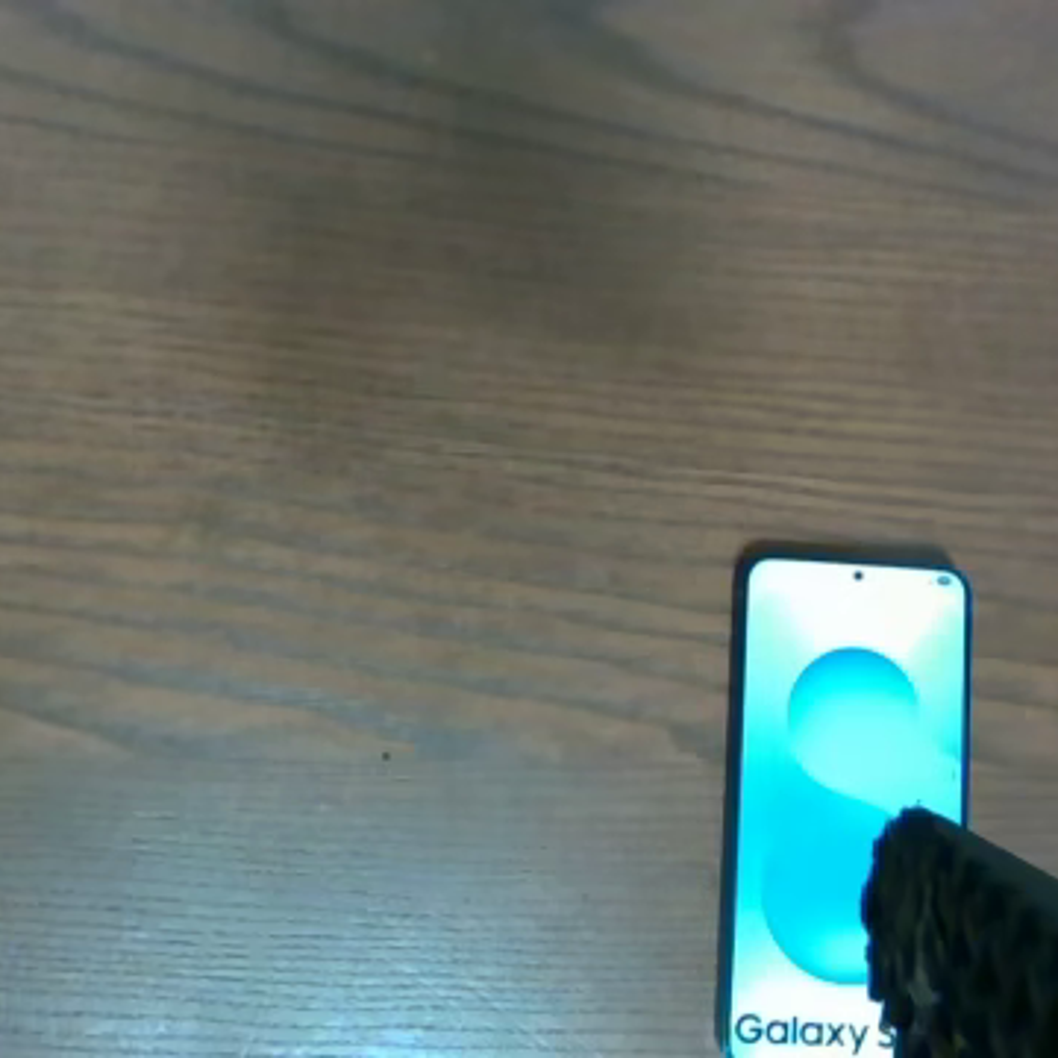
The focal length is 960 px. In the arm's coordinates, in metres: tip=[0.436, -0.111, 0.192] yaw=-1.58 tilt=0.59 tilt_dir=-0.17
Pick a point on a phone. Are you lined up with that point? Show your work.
Phone: pixel (847, 674)
Spot straight below the gripper: (348, 718)
Offset right in the picture: about 0.155 m
Offset up in the picture: about 0.014 m
Picture right, in the arm's axes = (cos(yaw), sin(yaw)) = (cos(-1.58), sin(-1.58)) = (-0.009, -1.000)
Picture up, in the arm's axes = (-sin(yaw), cos(yaw)) = (1.000, -0.009)
Move = offset right * picture right + offset up * picture up = 0.155 * (-0.009, -1.000) + 0.014 * (1.000, -0.009) = (0.013, -0.155) m
Goal = tip + move = (0.436, -0.111) + (0.013, -0.155) = (0.449, -0.266) m
Distance to move = sqrt(0.013^2 + (-0.155)^2) = 0.156 m
Lined up (within 0.02 m)? 0.156 >= 0.02, so no
